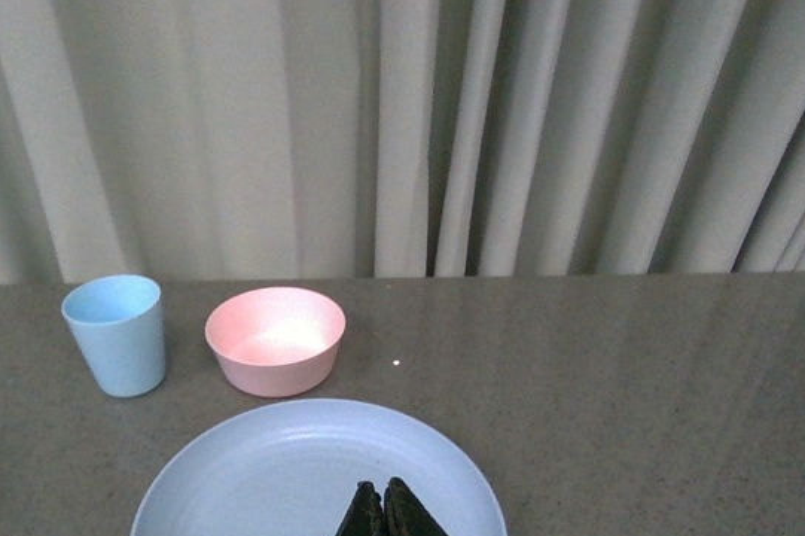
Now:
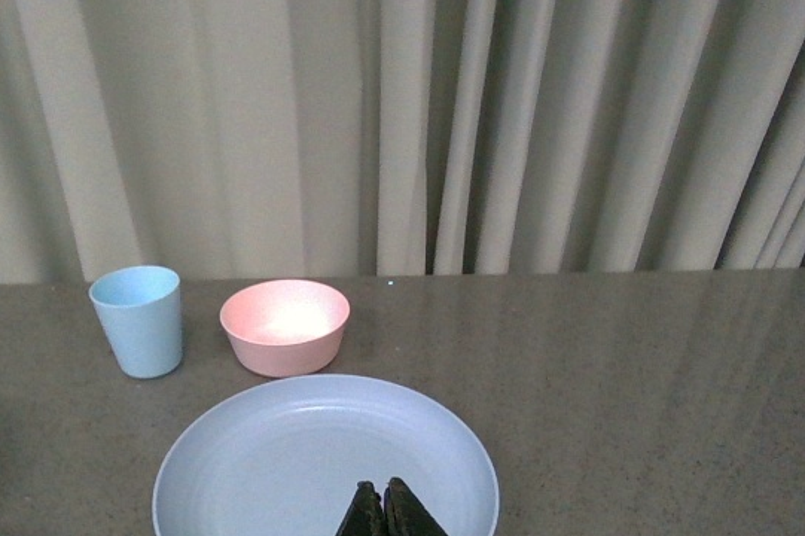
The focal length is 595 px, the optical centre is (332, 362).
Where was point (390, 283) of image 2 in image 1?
[388, 287]
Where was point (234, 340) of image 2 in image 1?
[220, 357]
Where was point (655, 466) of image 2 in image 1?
[674, 503]
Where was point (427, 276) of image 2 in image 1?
[428, 278]
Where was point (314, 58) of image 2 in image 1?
[308, 46]
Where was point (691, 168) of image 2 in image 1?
[711, 167]
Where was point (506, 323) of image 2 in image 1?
[512, 334]
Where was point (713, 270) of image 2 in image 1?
[730, 272]
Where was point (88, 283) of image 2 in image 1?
[65, 287]
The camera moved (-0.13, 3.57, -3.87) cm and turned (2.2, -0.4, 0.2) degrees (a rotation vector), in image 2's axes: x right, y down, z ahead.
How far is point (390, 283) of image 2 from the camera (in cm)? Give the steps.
Match in image 1: (388, 287)
Lens distortion: small
Without the rotation = (388, 287) rotated by (-2.2, 0.4, -0.2) degrees = (392, 310)
Shift in y = 310 - 283 = 27 px
Pixels from centre = 310 - 362 = -52 px
Depth = (focal length · move down - pixels from centre · move ahead) / shift = (595 · 3.57 - (-52) · (-3.87)) / 27 = (2124.15 - 201.24) / 27 = 1922.91 / 27 = 71.2 cm
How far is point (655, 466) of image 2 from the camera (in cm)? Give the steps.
Match in image 1: (674, 503)
Lens distortion: small
Without the rotation = (674, 503) rotated by (-2.2, 0.4, -0.2) degrees = (684, 527)
Shift in y = 527 - 466 = 61 px
Pixels from centre = 527 - 362 = 165 px
Depth = (focal length · move down - pixels from centre · move ahead) / shift = (595 · 3.57 - 165 · (-3.87)) / 61 = (2124.15 - (-638.55)) / 61 = 2762.7 / 61 = 45.3 cm
